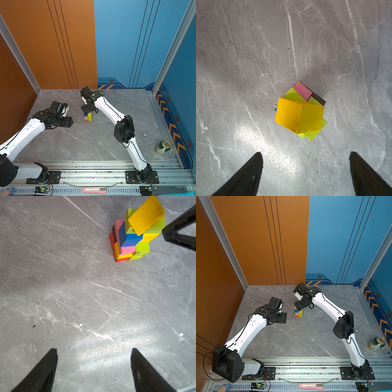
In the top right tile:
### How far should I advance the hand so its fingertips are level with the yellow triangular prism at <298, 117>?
about 25 millimetres

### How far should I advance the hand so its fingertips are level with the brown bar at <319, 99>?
about 108 millimetres

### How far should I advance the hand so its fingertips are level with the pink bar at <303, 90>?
about 99 millimetres

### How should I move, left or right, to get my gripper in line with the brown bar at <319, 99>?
right

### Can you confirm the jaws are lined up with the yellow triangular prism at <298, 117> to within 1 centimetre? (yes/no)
no

